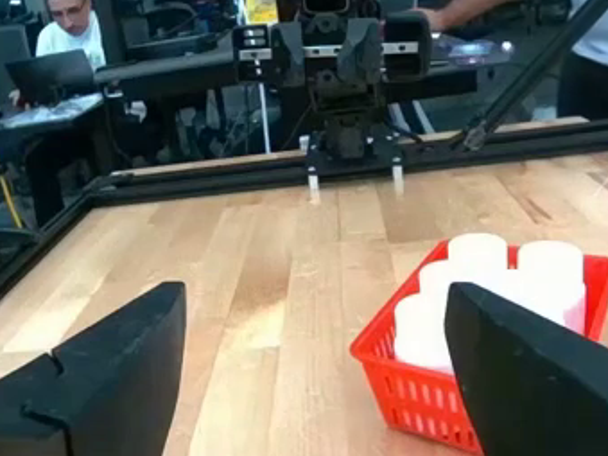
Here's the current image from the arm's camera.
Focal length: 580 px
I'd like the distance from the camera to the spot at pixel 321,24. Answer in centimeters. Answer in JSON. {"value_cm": 55.5}
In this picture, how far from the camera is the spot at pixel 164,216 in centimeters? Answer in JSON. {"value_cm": 71.3}
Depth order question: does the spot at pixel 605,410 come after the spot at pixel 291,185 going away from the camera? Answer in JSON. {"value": false}
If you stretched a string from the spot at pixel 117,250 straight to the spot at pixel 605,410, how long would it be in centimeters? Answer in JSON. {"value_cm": 61.6}
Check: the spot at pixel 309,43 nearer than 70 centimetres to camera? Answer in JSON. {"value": true}
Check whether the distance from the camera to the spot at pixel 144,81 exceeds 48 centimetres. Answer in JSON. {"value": true}
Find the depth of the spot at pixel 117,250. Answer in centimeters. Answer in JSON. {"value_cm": 63.1}
